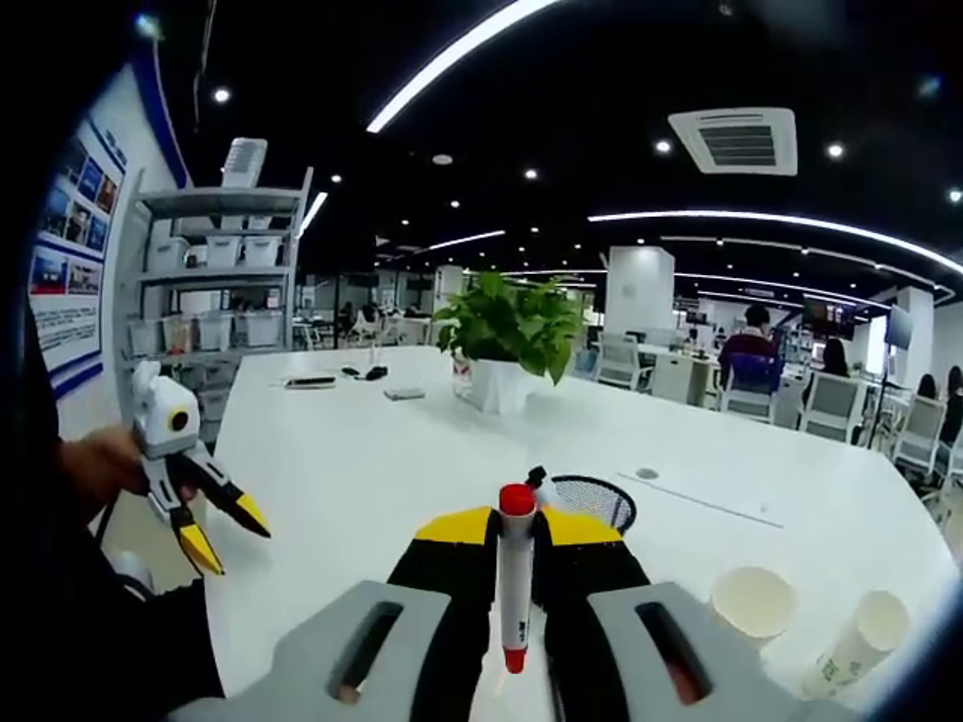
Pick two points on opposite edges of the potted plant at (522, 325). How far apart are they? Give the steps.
Real size ≈ 28.5 cm
Edge pixels: (470, 363), (564, 296)
Size in pixels = √((564 - 470)² + (363 - 296)²) = 115 px
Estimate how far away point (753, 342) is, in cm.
193.0
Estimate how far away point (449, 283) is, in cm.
534.5
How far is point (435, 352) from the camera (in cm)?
166.2
